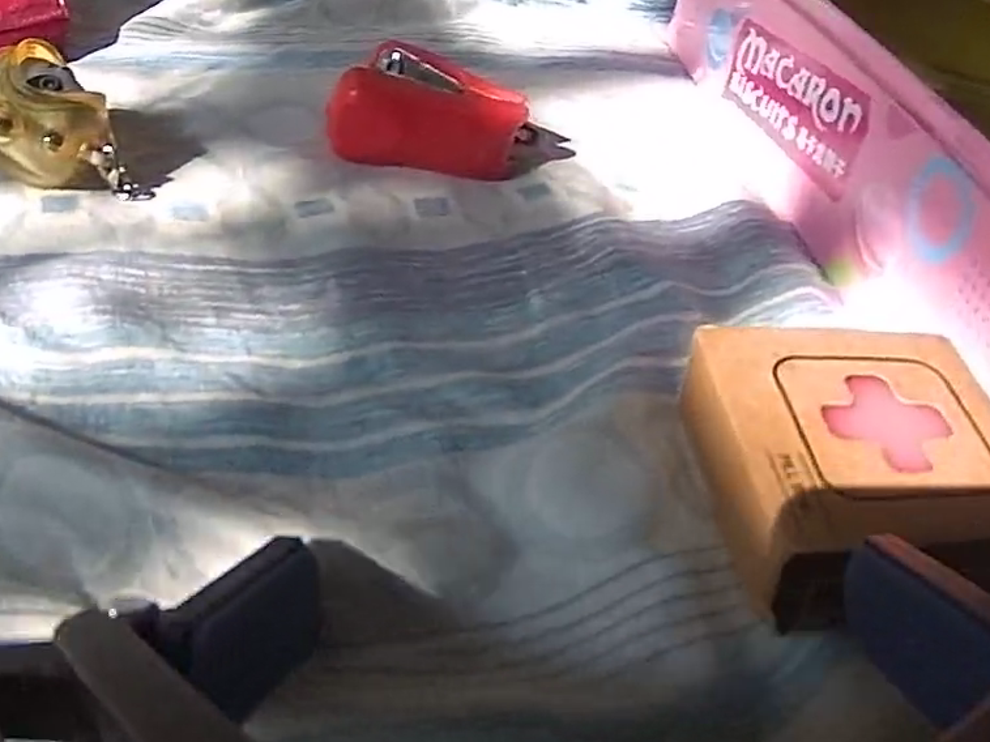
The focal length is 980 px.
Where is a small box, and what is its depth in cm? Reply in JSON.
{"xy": [830, 439], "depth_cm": 18.0}
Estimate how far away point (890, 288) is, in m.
0.261
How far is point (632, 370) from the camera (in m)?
0.218
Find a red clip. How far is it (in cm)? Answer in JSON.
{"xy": [415, 109], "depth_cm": 26.8}
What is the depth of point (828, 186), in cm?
29.5
